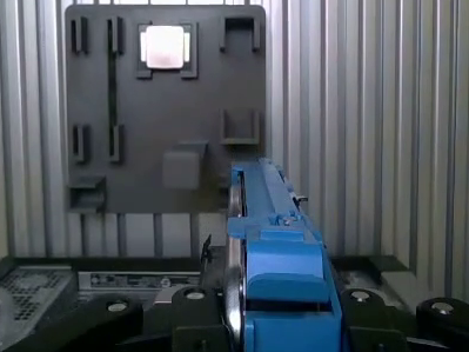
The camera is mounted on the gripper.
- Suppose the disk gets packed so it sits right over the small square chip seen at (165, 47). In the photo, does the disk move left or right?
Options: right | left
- left
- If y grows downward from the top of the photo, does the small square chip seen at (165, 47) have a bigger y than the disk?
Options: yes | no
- no
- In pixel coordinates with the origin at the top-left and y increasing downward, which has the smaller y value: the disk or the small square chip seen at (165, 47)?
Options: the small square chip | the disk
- the small square chip
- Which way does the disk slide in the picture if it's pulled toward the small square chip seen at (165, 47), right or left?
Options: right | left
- left
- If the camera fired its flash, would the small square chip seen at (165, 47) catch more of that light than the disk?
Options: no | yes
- no
